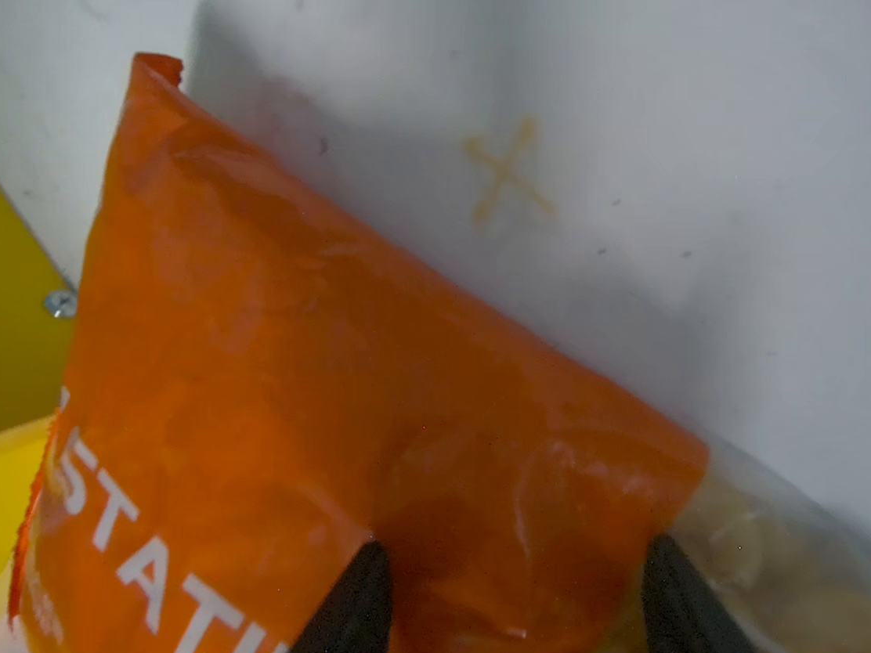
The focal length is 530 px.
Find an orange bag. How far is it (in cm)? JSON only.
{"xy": [305, 405], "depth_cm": 9.3}
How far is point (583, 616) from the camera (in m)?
0.087
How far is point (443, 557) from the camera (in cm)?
8.7
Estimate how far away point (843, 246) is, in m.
0.098
